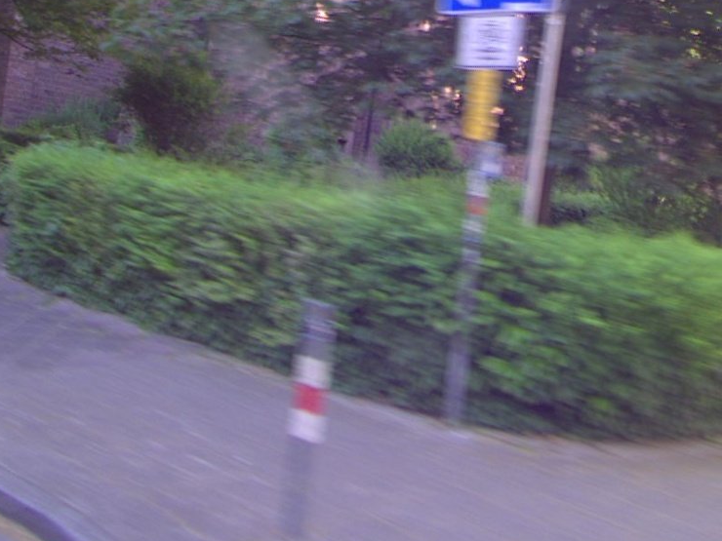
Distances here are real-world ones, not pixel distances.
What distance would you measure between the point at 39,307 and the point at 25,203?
1.12 metres

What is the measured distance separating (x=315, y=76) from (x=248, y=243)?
13.3 ft

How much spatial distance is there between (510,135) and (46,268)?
14.9 feet

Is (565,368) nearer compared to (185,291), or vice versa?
(565,368)

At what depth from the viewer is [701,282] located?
18.9 ft

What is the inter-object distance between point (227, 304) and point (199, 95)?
12864mm

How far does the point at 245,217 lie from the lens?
6.87m

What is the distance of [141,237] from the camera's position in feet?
24.8

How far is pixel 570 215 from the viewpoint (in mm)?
23483

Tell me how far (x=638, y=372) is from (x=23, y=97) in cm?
2346

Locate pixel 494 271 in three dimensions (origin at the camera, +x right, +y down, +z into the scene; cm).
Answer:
(79, 1, 564)

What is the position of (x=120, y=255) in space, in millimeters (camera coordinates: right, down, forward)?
(-1874, -125, 7920)

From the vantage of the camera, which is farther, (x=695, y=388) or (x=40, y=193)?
(x=40, y=193)

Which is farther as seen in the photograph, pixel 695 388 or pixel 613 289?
pixel 695 388

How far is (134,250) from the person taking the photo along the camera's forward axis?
781cm

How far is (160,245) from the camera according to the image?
7.44 metres

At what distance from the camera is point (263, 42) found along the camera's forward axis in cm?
1068

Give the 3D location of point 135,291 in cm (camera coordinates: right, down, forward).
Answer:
(-173, 15, 781)

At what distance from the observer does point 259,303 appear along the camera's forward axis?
6.84 meters

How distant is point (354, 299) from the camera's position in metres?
6.21

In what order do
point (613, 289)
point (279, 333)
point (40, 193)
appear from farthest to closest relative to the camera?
point (40, 193) > point (279, 333) > point (613, 289)

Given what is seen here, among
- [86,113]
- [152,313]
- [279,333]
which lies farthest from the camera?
[86,113]

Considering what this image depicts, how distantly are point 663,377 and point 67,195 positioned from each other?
522 centimetres
